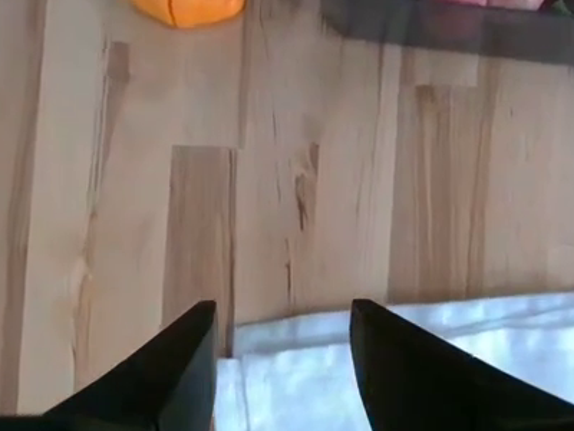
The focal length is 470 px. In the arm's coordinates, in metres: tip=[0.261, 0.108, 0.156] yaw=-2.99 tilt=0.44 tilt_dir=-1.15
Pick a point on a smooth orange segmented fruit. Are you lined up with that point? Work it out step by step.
Smooth orange segmented fruit: at (187, 3)
Spot straight below the gripper: (299, 290)
Offset right in the picture ≈ -0.062 m
Offset up in the picture ≈ 0.159 m
Picture right, in the arm's axes = (cos(yaw), sin(yaw)) = (cos(-2.99), sin(-2.99)) = (-0.989, -0.151)
Picture up, in the arm's axes = (-sin(yaw), cos(yaw)) = (0.151, -0.989)
Move = offset right × picture right + offset up × picture up = -0.062 × (-0.989, -0.151) + 0.159 × (0.151, -0.989) = (0.085, -0.148) m
Goal = tip + move = (0.261, 0.108) + (0.085, -0.148) = (0.346, -0.040) m
Length of the move = √(0.085² + (-0.148)²) = 0.171 m
Lined up (within 0.02 m)? 0.171 ≥ 0.02, so no
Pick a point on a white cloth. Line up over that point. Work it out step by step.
White cloth: at (573, 341)
Spot straight below the gripper: (299, 290)
Offset right in the picture ≈ 0.144 m
Offset up in the picture ≈ -0.026 m
Picture right, in the arm's axes = (cos(yaw), sin(yaw)) = (cos(-2.99), sin(-2.99)) = (-0.989, -0.151)
Picture up, in the arm's axes = (-sin(yaw), cos(yaw)) = (0.151, -0.989)
Move = offset right × picture right + offset up × picture up = 0.144 × (-0.989, -0.151) + (-0.026) × (0.151, -0.989) = (-0.146, 0.004) m
Goal = tip + move = (0.261, 0.108) + (-0.146, 0.004) = (0.115, 0.112) m
Length of the move = √((-0.146)² + 0.004²) = 0.146 m
Already lined up (within 0.02 m)? 0.146 ≥ 0.02, so no
